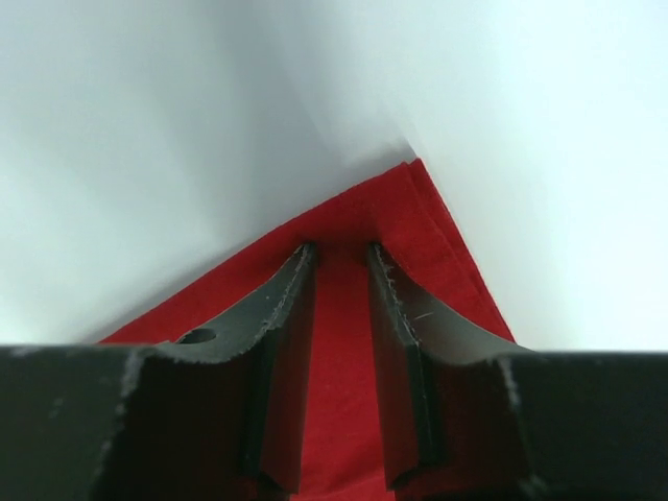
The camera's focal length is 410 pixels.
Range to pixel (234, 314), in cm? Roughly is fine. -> 9 cm
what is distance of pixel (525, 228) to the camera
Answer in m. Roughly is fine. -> 0.16 m
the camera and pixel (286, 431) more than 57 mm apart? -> Yes
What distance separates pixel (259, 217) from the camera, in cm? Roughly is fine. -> 15 cm
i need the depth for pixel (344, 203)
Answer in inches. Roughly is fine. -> 6 in
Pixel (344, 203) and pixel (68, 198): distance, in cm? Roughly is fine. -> 10 cm
